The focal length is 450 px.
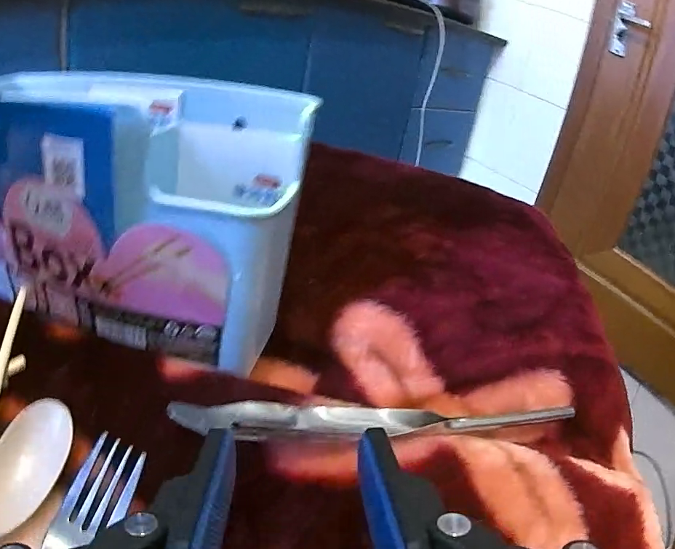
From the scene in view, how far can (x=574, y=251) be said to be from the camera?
4.167 feet

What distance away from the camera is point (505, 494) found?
0.154m

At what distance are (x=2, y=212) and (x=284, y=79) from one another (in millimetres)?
745

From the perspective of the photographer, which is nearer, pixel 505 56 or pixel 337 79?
pixel 337 79

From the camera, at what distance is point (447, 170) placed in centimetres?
144.3

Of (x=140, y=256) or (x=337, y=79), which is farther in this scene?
(x=337, y=79)

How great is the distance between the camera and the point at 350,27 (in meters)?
0.848

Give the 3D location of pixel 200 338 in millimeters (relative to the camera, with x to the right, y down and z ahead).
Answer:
(-59, 27, 184)

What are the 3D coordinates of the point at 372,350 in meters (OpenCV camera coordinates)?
(0.019, 0.040, 0.232)

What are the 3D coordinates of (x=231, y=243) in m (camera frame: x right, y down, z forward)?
(-0.039, -0.012, 0.162)

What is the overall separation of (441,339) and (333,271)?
7.6cm

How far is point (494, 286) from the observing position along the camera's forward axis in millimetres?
285

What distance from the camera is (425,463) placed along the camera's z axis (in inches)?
6.35

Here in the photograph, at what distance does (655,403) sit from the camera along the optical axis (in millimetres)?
1126

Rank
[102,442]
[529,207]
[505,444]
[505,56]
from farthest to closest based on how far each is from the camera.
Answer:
[505,56], [529,207], [505,444], [102,442]

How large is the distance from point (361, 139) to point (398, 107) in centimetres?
14.6

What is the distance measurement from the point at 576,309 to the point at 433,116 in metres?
1.068

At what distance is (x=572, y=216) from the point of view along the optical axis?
1.244 metres

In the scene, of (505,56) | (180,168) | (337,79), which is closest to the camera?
(180,168)

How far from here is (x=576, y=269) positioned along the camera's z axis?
32.8 cm

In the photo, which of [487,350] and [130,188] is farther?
[487,350]

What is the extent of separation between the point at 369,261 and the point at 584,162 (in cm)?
119.0

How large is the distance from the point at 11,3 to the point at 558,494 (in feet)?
2.432
